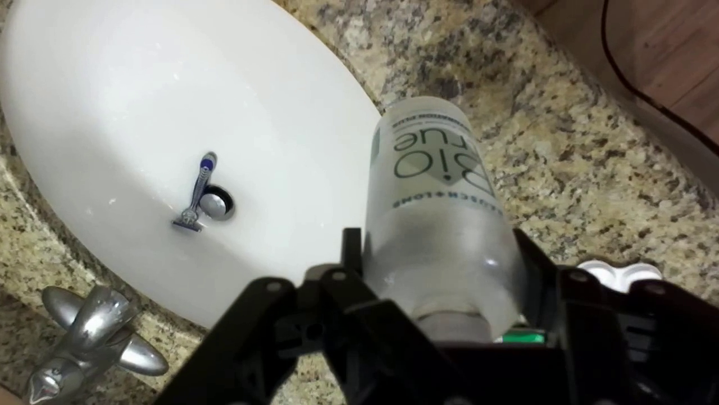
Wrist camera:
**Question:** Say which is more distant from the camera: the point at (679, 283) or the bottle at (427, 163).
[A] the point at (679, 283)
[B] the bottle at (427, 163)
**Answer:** [A]

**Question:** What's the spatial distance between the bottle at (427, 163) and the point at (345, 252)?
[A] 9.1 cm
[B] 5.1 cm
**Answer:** [B]

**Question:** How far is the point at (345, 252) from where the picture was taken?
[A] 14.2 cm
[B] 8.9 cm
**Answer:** [A]

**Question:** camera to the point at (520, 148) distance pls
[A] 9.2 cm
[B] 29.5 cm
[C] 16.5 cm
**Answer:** [B]

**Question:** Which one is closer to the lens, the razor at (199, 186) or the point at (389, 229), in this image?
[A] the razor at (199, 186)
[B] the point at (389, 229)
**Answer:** [B]

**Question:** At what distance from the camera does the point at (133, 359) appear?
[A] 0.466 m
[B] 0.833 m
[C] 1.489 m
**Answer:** [A]

